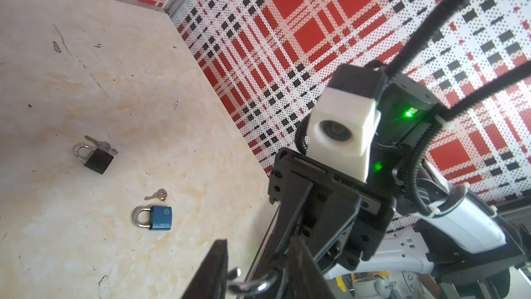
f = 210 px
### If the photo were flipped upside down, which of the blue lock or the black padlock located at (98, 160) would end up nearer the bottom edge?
The black padlock.

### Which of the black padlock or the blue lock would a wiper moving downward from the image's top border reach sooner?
The black padlock.

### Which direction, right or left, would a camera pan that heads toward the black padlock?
Left.

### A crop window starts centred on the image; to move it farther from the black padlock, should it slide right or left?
Right.

